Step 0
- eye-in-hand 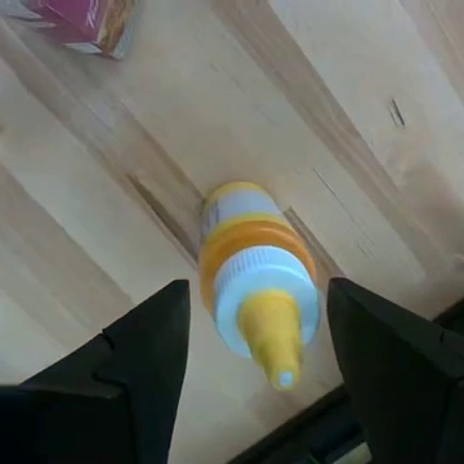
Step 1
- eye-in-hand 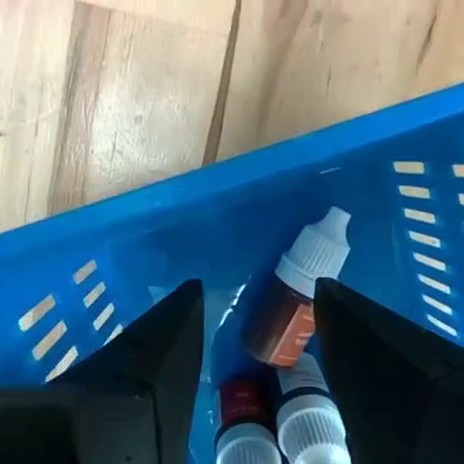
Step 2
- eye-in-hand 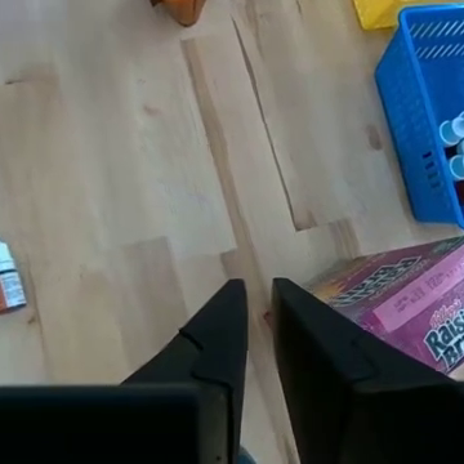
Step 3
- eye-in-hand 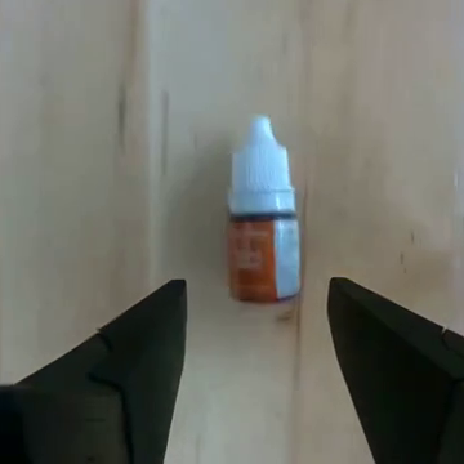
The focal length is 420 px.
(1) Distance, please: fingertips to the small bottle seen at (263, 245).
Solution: 1.6 cm.
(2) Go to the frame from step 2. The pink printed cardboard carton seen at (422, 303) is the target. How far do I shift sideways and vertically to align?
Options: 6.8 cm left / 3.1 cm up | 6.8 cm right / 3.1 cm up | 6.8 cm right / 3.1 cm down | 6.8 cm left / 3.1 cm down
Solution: 6.8 cm right / 3.1 cm down
